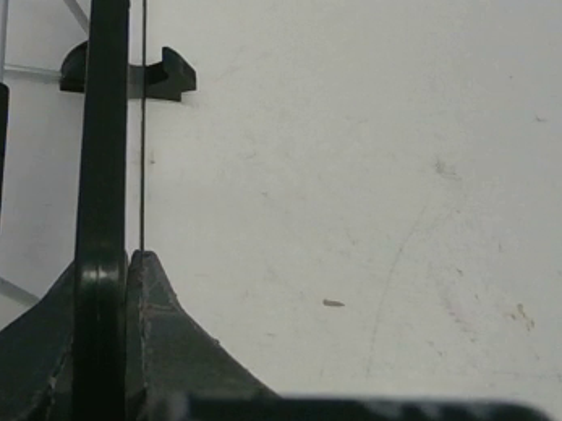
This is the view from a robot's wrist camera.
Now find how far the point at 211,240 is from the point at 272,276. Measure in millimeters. approx 38 mm
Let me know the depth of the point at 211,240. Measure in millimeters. Estimated at 372 mm.
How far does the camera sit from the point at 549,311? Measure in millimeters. It's about 457 mm away.
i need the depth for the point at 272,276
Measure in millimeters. Somewhere near 380 mm.
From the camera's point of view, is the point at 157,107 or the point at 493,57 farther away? The point at 493,57, it's more distant.
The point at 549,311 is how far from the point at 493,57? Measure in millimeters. ~183 mm
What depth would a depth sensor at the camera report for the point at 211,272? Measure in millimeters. It's about 364 mm away.
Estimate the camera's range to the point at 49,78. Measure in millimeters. Roughly 363 mm from the viewpoint.
